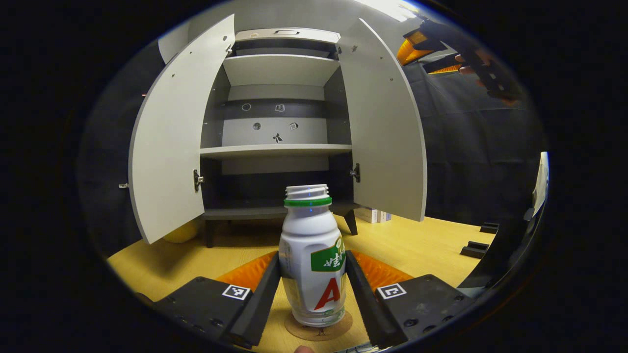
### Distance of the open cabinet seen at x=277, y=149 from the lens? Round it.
The camera is 17 in from the open cabinet seen at x=277, y=149.

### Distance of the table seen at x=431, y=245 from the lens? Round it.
The camera is 13 in from the table seen at x=431, y=245.

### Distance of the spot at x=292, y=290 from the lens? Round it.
The camera is 4 in from the spot at x=292, y=290.

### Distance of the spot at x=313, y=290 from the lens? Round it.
The camera is 4 in from the spot at x=313, y=290.

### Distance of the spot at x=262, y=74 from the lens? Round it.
The camera is 22 in from the spot at x=262, y=74.

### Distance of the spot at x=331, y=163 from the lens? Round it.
The camera is 26 in from the spot at x=331, y=163.

